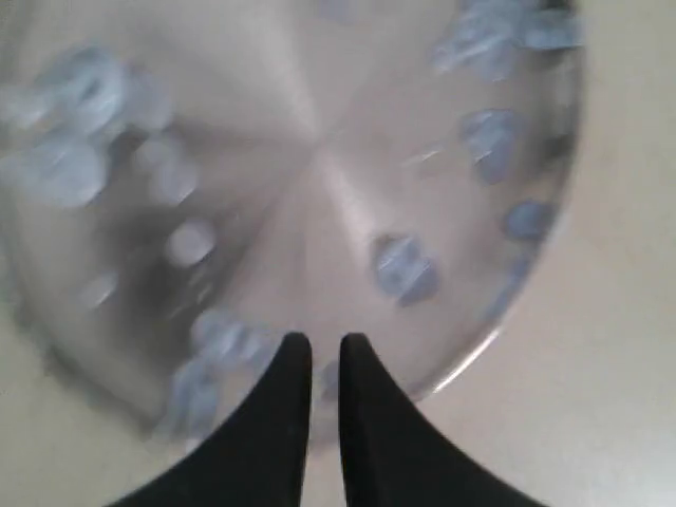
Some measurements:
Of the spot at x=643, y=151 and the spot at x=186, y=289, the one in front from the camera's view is the spot at x=186, y=289.
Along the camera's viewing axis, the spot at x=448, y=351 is 208 mm out.
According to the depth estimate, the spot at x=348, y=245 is 198 mm from the camera.
